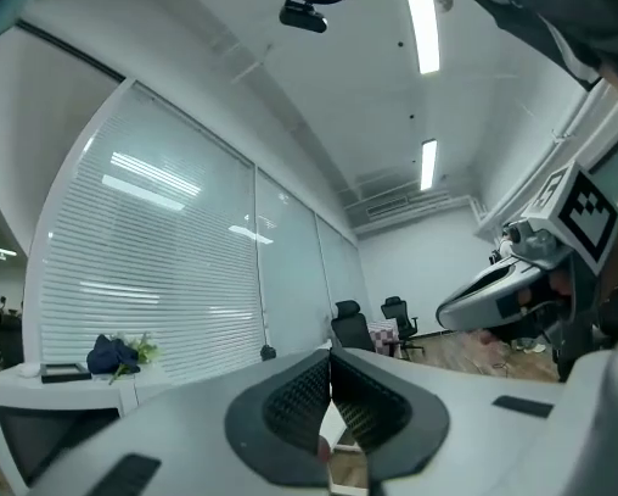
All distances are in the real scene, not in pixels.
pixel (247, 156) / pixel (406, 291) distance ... 3.6 m
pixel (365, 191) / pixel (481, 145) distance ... 2.5 m
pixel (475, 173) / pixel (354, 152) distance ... 2.9 m
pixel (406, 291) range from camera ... 3.4 m
